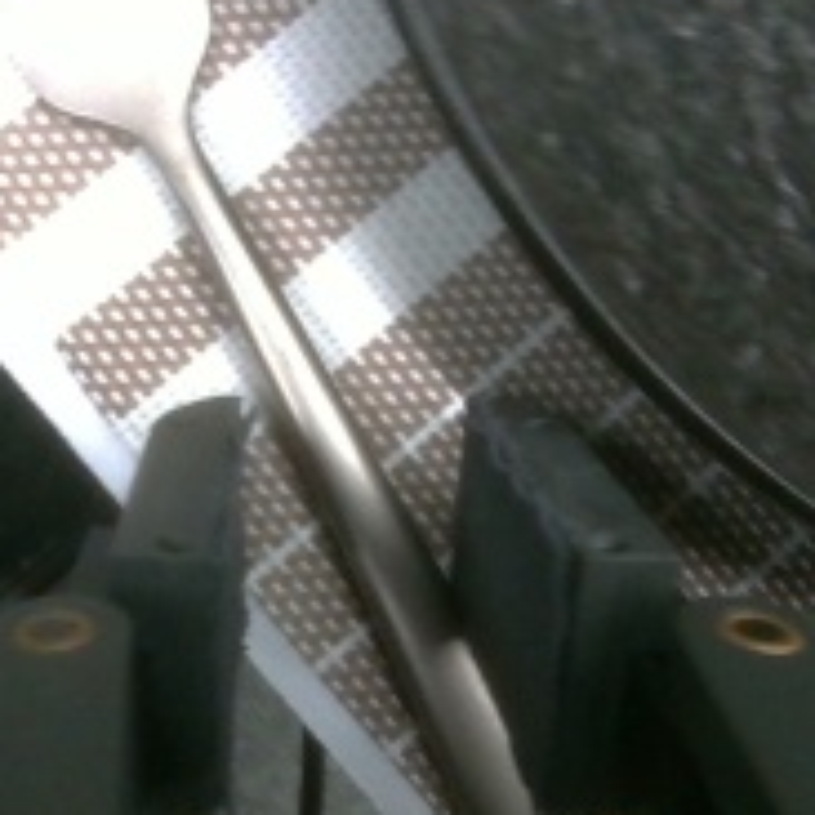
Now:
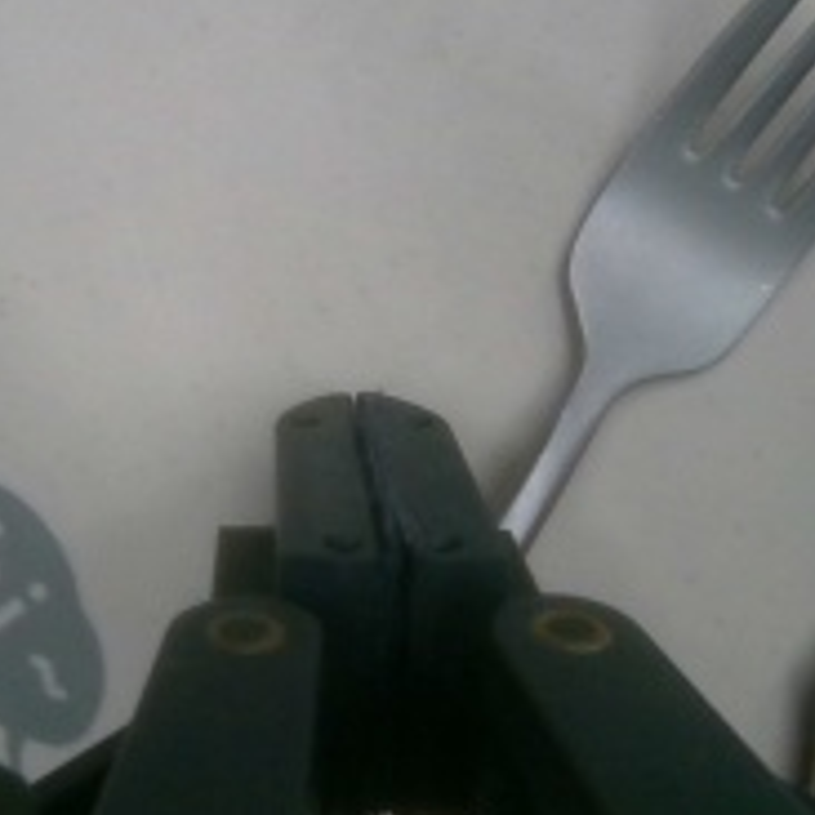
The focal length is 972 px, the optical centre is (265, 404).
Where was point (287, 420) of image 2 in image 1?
moved
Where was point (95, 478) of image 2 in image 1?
out of view
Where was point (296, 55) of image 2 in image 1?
out of view
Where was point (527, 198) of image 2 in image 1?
out of view
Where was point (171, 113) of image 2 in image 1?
out of view
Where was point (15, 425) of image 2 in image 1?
out of view
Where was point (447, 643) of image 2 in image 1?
on the gripper
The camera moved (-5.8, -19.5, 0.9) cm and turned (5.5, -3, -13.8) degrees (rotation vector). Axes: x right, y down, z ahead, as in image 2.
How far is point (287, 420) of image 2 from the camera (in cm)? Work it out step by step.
In image 1: it moved, so can't triangulate
Depth by eye ~ 11.0 cm
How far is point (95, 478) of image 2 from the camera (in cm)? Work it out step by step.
In image 1: out of view, so can't triangulate
Depth by eye ~ 11.2 cm
